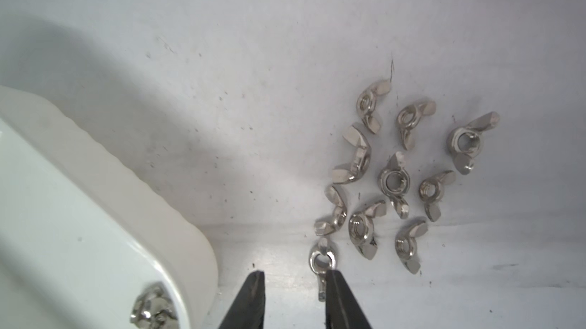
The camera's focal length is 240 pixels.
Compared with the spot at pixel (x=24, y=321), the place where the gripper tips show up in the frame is higher.
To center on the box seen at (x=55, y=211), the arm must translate left.
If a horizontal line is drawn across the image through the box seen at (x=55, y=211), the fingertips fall below it.
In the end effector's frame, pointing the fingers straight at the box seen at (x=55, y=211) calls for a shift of 187 millimeters to the left and 35 millimeters down.
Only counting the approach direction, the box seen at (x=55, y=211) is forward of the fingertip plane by 80 millimeters.
